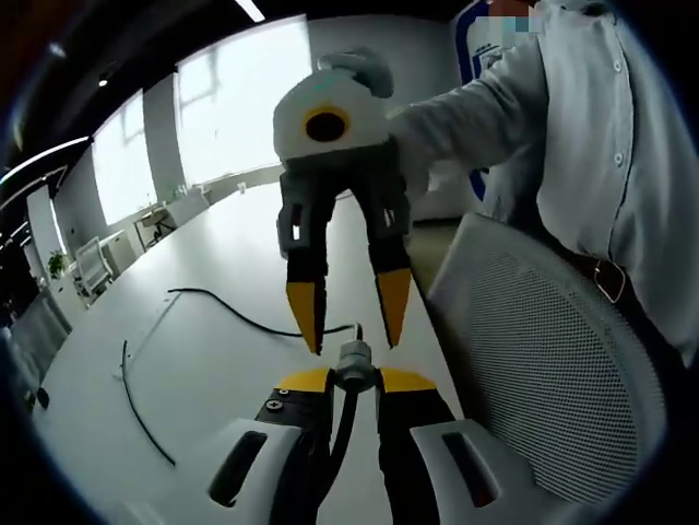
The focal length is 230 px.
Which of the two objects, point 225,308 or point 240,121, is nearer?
point 225,308

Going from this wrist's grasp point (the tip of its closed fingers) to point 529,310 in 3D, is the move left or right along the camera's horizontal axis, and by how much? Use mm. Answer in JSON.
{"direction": "right", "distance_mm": 183}

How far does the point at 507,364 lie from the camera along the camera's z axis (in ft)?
0.650

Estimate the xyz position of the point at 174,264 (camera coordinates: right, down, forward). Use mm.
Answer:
(-653, 0, 654)

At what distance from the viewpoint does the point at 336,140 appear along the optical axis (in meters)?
0.126

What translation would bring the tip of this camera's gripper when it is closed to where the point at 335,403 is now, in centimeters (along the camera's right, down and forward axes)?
(-2.5, 10.5, 12.2)

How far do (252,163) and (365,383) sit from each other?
264.2 centimetres

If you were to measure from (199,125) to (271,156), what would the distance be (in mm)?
1116

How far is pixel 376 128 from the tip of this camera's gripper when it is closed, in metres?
0.143

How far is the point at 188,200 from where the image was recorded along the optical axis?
1.413m

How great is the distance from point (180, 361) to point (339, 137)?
16.38 inches

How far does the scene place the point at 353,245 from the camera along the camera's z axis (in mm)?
595

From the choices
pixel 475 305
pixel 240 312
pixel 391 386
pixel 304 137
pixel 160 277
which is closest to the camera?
pixel 391 386

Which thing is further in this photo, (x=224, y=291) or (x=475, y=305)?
(x=224, y=291)

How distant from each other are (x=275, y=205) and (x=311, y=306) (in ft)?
3.579

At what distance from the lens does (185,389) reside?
0.243 m

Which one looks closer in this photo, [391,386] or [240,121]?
[391,386]

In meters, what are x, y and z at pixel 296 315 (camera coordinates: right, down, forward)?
(-0.038, 0.034, 0.146)

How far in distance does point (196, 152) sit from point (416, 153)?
9.866 ft

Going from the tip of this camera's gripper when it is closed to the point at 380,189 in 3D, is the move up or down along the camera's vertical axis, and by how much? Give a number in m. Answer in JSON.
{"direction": "up", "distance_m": 0.109}

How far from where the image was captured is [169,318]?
0.392 m

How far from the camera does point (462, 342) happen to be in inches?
10.95

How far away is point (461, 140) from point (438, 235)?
2.295 metres

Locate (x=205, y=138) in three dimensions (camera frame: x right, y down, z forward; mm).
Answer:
(-1742, -1481, 2011)

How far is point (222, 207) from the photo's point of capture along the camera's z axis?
4.439ft

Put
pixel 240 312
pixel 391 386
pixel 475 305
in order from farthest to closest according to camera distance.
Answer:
pixel 240 312, pixel 475 305, pixel 391 386

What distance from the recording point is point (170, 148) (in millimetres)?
1974
